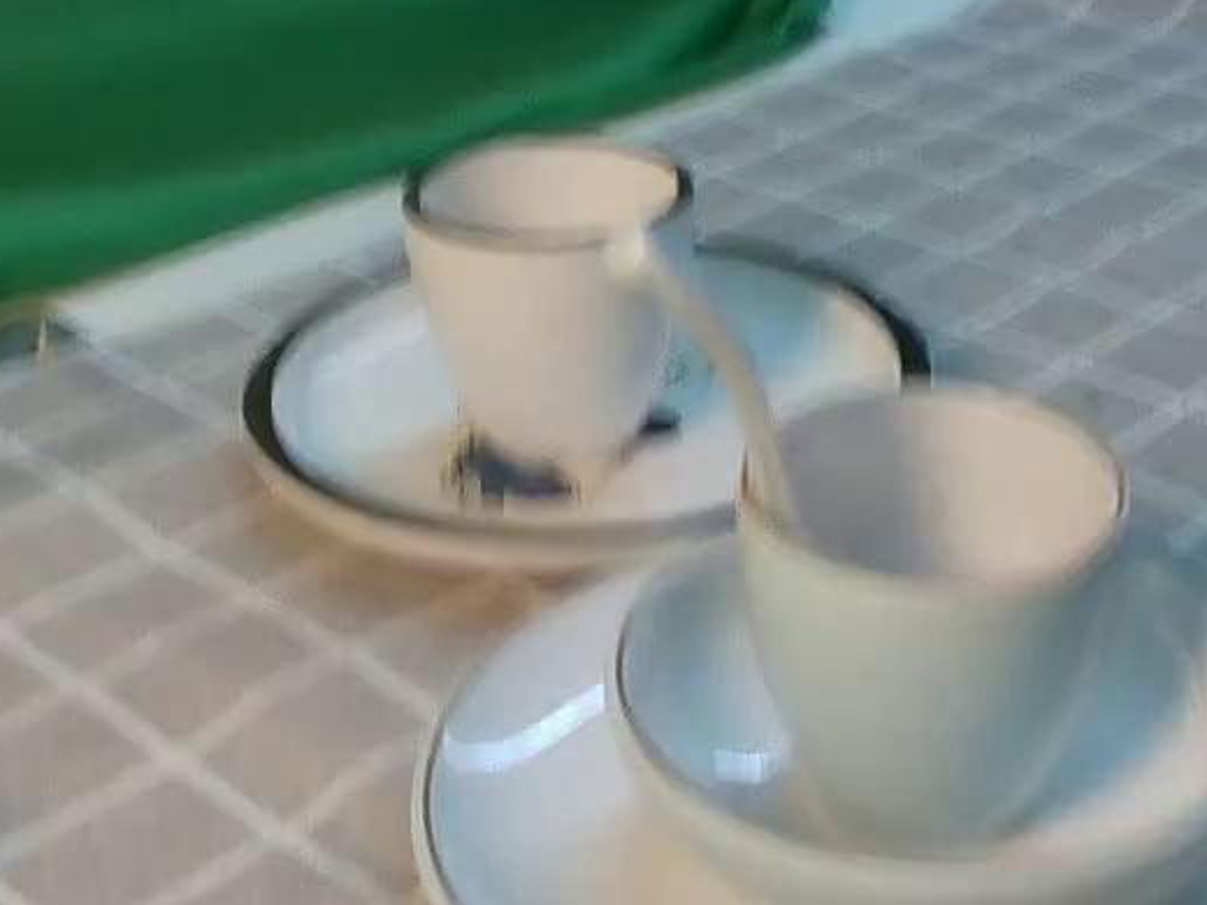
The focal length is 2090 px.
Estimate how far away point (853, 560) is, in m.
0.408
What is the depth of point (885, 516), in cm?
41.7
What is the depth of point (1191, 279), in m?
0.687
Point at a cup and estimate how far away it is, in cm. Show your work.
Location: (897, 500)
Edge pixels: (744, 577), (1093, 654)
Span in the image = sqrt((1093 - 744)^2 + (654 - 577)^2) = 357 px
True span ≈ 6.6 cm
Depth = focal length * true span / span in the image = 2090 * 6.6 / 357 = 38.6 cm
